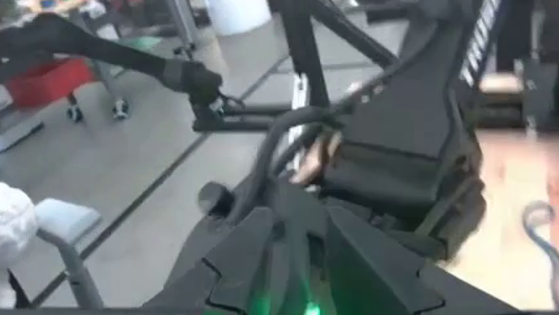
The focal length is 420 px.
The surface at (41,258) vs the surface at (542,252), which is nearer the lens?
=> The surface at (542,252) is nearer.
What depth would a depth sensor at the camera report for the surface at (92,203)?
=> It's about 8.1 ft away.
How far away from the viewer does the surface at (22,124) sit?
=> Close to 12.3 ft.
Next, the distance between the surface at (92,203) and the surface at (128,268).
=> About 2.4 ft.
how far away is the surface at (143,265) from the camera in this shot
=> Roughly 6.2 ft from the viewpoint.
